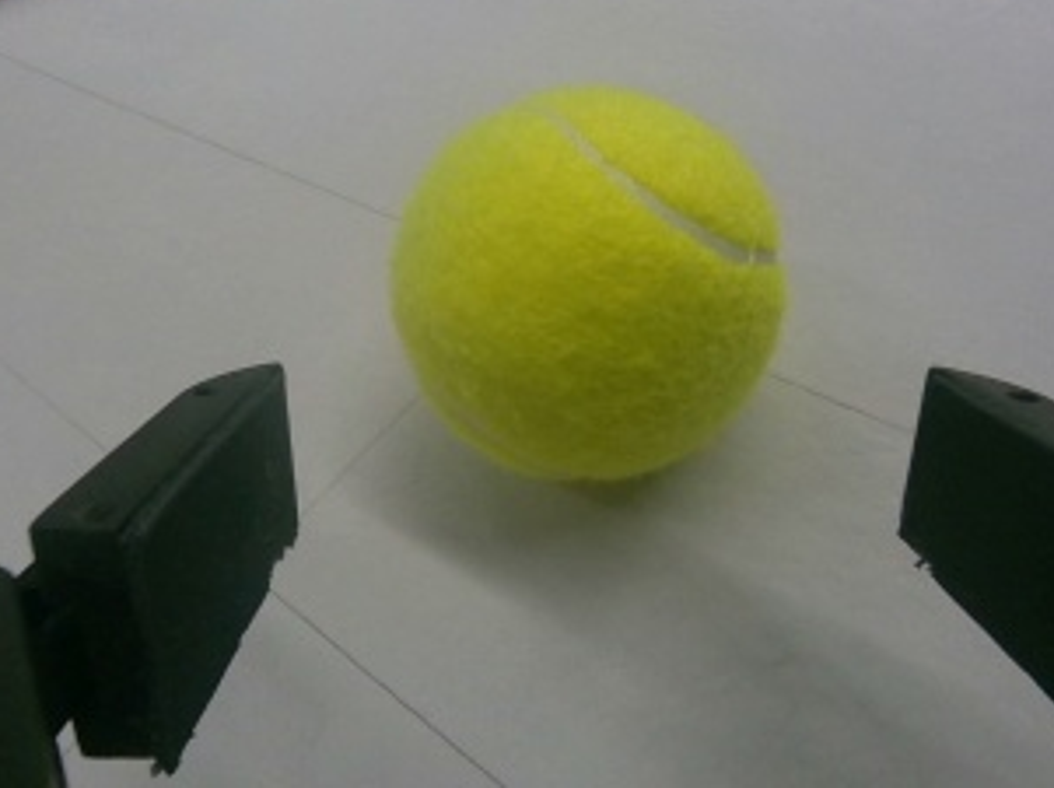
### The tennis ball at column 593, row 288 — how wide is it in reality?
0.060 m.

